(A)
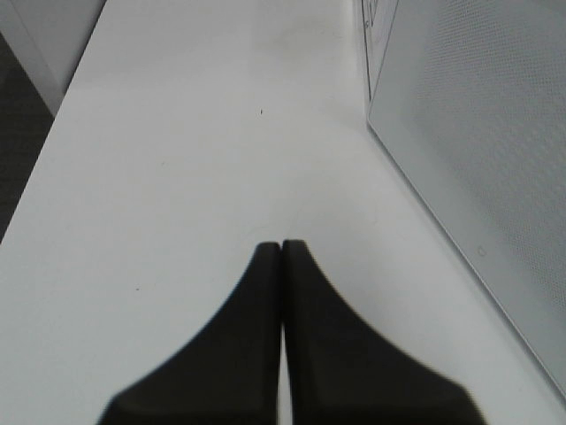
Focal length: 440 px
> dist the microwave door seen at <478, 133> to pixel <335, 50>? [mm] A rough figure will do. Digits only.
280
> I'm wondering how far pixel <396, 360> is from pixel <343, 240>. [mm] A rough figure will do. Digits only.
335
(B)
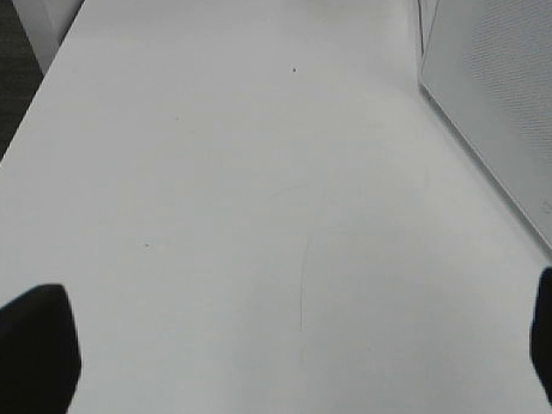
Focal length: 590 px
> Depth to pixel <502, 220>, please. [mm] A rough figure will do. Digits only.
446
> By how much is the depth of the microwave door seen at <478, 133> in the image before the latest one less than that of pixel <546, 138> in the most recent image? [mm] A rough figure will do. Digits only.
74
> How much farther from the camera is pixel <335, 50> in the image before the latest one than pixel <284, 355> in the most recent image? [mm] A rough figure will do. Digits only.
165
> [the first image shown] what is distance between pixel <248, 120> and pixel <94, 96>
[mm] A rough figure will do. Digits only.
183
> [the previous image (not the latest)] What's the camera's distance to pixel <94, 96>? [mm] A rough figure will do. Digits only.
505
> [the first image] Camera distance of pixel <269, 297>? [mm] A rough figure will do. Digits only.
89
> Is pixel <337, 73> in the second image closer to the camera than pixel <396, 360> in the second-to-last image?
no
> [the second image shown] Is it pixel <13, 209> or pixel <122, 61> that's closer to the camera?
pixel <13, 209>
